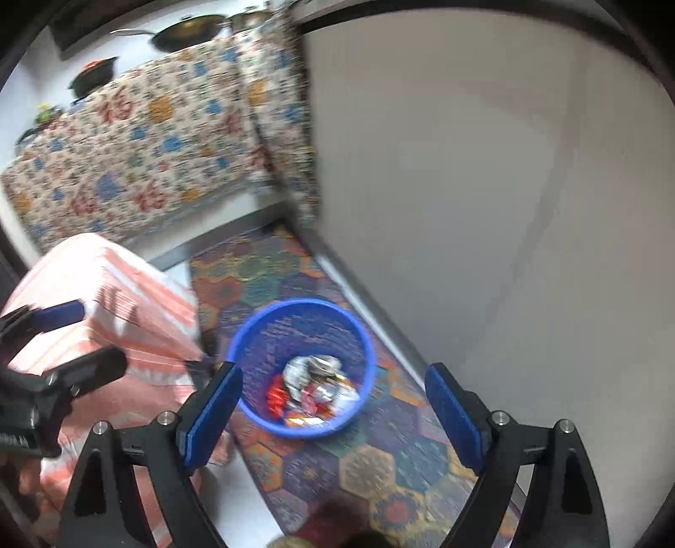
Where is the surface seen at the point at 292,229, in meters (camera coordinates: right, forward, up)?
(-0.174, 1.108, 0.267)

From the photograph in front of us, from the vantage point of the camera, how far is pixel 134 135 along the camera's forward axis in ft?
1.785

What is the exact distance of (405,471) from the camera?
1.829 ft

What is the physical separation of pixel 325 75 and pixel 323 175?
0.319m

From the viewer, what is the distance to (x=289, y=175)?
816mm

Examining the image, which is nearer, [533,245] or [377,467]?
[533,245]

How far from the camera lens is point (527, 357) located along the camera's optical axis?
1.304 ft

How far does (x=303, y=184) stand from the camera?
794mm

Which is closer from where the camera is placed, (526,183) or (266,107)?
(526,183)

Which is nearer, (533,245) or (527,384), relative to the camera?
(533,245)

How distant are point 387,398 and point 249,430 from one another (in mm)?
402

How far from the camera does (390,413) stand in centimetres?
66.4

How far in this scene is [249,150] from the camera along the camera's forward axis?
79.9cm

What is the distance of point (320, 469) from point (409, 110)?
0.844 meters

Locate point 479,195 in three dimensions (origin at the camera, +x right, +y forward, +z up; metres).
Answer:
(0.252, 0.375, 0.163)

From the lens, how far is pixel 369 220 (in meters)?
0.669

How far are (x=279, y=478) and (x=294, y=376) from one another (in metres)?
0.289
